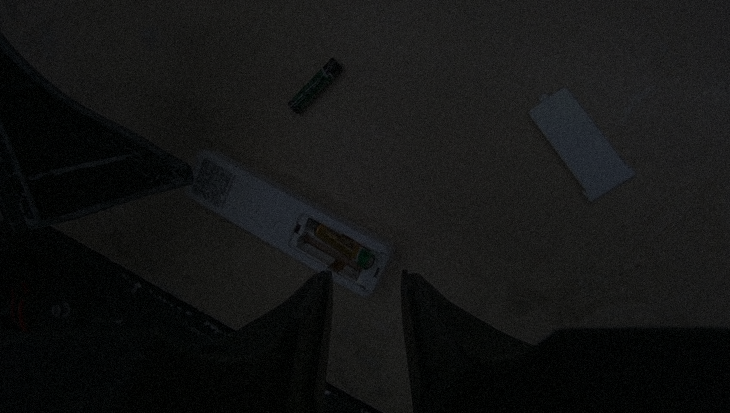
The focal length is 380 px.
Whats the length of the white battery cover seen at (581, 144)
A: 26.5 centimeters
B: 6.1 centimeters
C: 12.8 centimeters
B
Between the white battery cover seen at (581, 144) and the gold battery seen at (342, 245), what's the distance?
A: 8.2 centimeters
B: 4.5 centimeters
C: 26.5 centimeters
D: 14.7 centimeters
D
